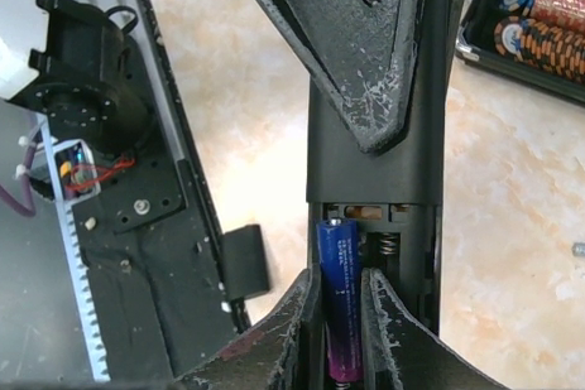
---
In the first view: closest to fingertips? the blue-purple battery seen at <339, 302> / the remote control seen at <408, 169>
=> The blue-purple battery.
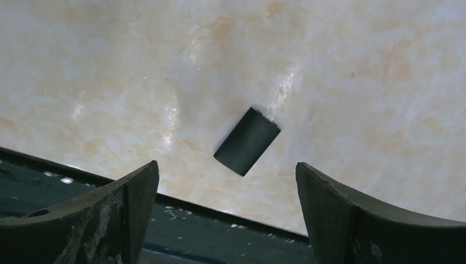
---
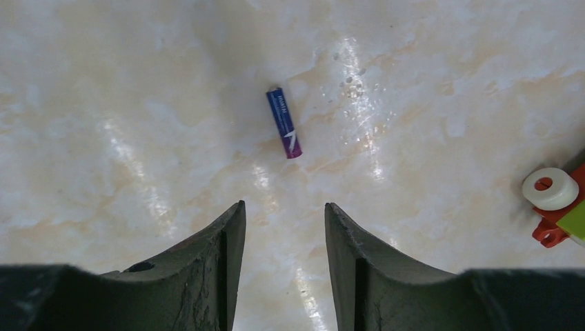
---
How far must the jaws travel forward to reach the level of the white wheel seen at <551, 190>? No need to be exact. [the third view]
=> 3 cm.
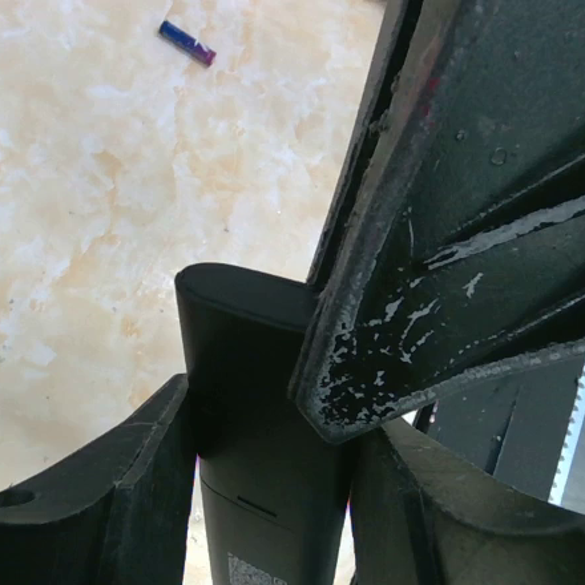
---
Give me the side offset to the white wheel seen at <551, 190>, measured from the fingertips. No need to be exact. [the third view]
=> Right 17 cm.
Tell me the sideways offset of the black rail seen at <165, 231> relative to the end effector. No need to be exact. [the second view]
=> Left 7 cm.
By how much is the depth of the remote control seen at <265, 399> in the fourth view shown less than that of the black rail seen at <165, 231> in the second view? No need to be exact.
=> 15 cm.
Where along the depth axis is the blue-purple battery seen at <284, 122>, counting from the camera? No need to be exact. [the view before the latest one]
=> 18 cm.
